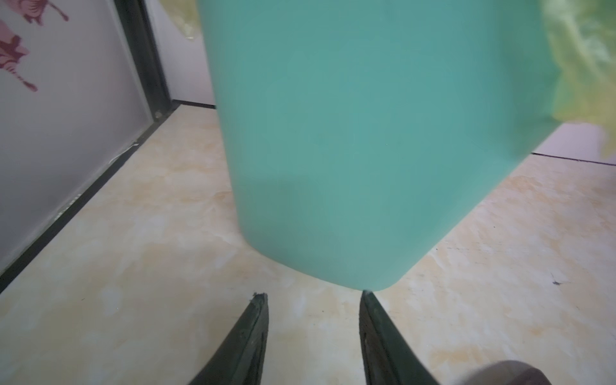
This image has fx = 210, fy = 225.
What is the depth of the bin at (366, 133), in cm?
10.5
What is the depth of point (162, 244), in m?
0.209
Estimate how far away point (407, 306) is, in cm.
21.0
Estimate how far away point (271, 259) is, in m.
0.218
